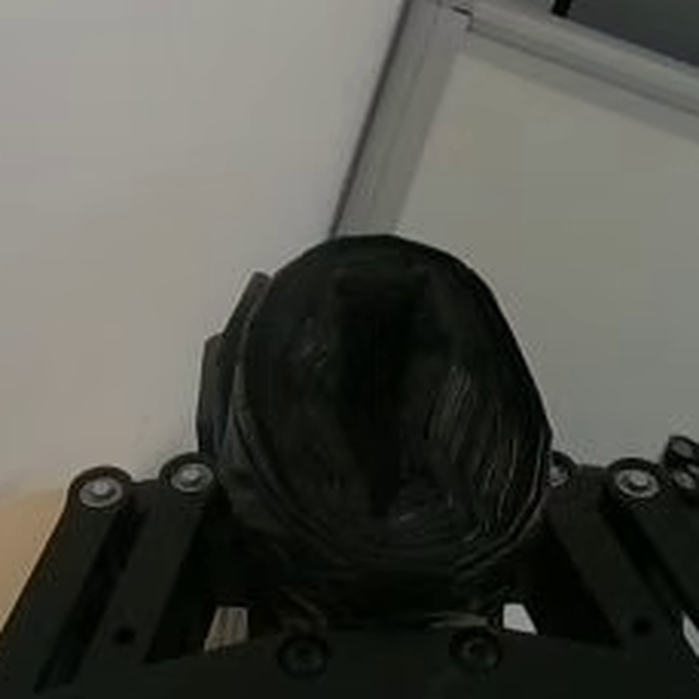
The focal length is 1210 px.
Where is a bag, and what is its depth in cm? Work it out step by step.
Pixel: (386, 404)
Endpoints: (232, 508), (527, 367)
Apparent span = √((527 − 232)² + (508 − 367)²) = 327 px
Real span ≈ 4.1 cm
Depth = focal length × real span / apparent span = 1210 × 4.1 / 327 = 15.2 cm
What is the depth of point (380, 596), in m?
0.14
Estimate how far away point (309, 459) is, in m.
0.15
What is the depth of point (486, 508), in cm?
14.6
